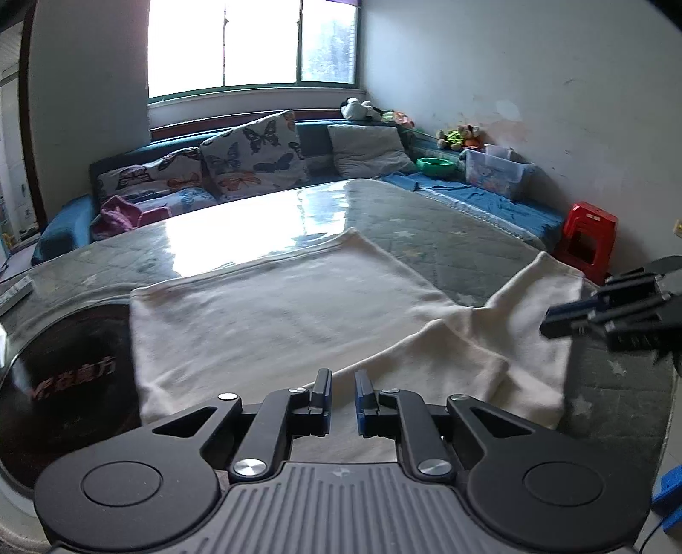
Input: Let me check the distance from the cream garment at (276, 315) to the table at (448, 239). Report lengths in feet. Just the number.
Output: 0.9
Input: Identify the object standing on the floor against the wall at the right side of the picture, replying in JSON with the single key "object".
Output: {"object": "red plastic stool"}
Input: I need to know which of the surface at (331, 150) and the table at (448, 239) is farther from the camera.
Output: surface at (331, 150)
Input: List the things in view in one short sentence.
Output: In view are a table, a cream cloth, a round dark panel, two grippers, a sofa with cushions, soft toys, a green basin, a plastic bin, a red stool and a window.
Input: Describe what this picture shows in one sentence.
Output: A gripper is held over a cream cloth spread on a table in a living room, with a cushioned sofa beneath a bright window behind it and another dark gripper reaching in from the right.
